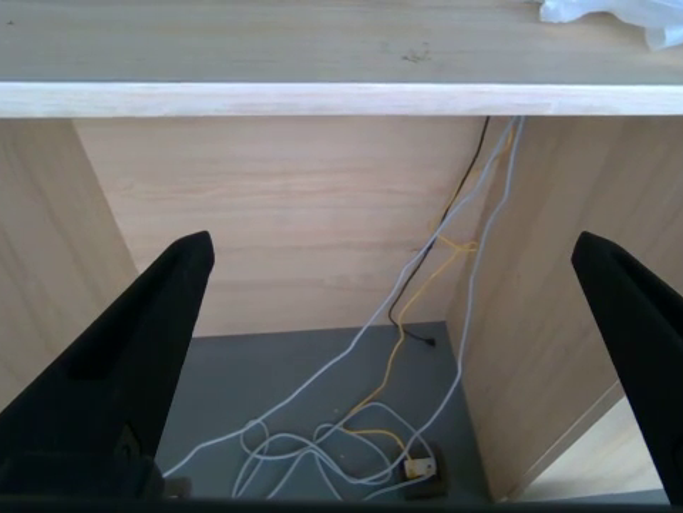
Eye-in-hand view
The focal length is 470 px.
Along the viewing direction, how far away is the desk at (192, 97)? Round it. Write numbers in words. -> twenty-six centimetres
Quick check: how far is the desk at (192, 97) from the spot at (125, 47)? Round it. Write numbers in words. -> five centimetres
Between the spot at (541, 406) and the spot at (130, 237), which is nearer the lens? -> the spot at (541, 406)
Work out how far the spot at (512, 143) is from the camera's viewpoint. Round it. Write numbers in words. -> eighty-two centimetres
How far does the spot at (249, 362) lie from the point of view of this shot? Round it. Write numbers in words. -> one hundred twenty centimetres
